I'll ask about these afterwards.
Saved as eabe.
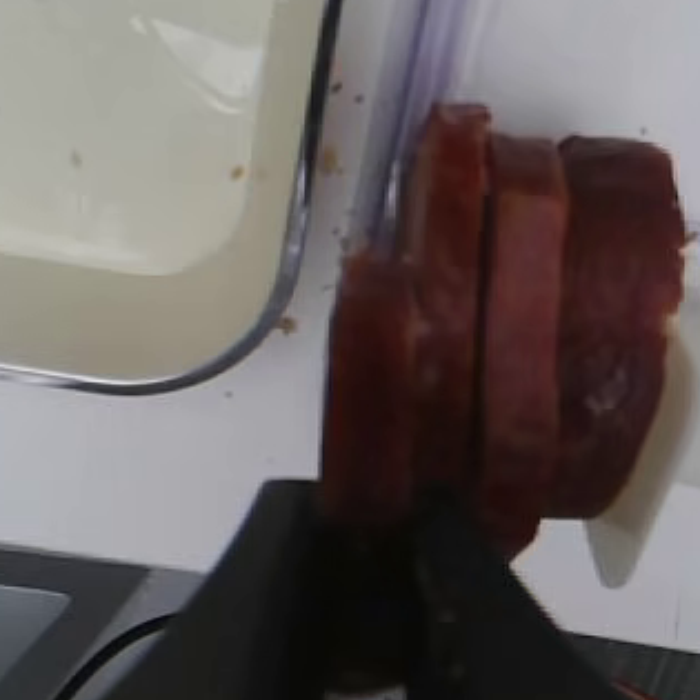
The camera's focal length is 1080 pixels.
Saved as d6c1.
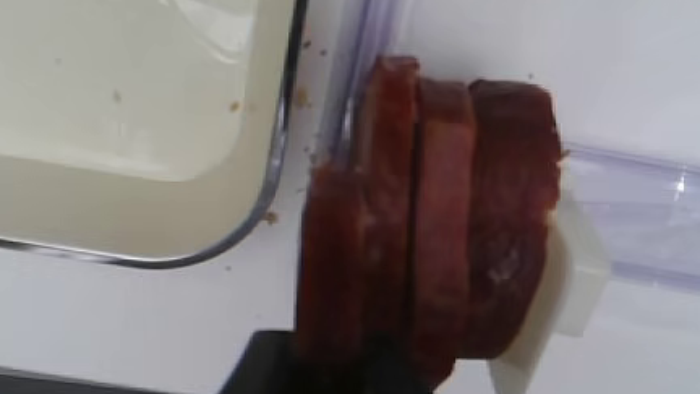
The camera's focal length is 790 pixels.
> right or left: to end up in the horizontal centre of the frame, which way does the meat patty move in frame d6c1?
Left.
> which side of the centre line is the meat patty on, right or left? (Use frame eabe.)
Right.
